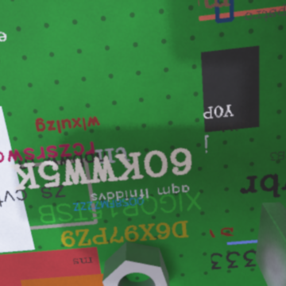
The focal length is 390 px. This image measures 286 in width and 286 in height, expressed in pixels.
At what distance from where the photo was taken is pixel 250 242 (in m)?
0.174

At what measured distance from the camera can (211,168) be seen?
0.529 ft

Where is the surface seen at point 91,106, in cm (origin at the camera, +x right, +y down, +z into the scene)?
(-2.0, -1.4, 15.1)

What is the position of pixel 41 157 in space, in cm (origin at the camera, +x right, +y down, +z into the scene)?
(-4.2, 0.6, 15.9)

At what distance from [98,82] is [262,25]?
0.063 m

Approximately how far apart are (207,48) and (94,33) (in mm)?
41

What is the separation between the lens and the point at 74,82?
5.83 inches

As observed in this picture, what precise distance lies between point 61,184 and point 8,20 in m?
0.068

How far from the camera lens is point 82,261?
0.580ft

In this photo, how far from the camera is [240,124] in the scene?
15.5cm

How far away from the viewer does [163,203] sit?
0.167 meters

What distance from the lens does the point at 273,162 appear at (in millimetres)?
161

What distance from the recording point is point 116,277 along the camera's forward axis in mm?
163

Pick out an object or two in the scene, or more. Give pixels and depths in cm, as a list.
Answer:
- nut (135, 262): 16.1 cm
